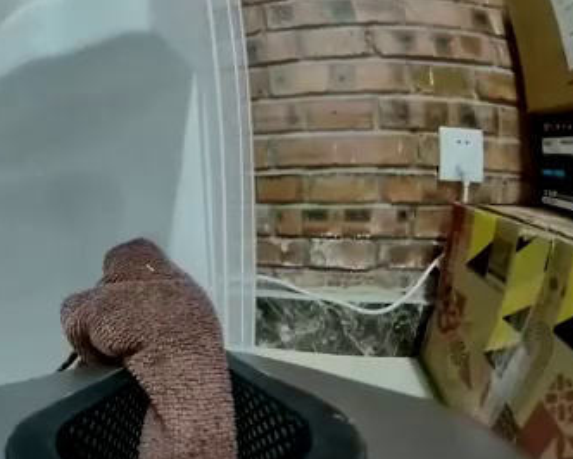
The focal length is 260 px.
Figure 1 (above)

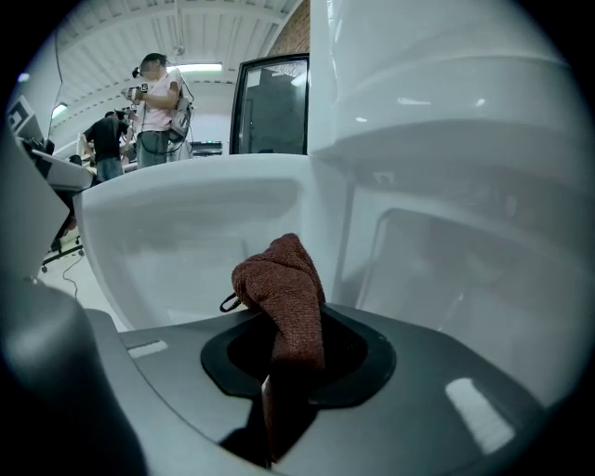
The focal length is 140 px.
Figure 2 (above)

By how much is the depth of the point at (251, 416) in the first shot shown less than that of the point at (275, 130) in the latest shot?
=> 44.2 cm
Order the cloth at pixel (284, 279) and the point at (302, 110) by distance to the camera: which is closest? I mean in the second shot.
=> the cloth at pixel (284, 279)
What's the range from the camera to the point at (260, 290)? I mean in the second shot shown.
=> 8.1 cm
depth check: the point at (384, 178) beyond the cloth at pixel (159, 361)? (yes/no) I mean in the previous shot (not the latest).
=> yes
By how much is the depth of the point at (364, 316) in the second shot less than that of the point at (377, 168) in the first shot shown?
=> 38.2 cm
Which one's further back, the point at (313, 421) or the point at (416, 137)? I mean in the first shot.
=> the point at (416, 137)
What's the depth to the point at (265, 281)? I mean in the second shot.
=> 8.2 cm
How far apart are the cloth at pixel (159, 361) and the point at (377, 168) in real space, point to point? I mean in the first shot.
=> 45.1 cm
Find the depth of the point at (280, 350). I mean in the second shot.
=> 6.8 cm
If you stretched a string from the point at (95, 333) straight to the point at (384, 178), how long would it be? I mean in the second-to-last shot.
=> 46.8 cm
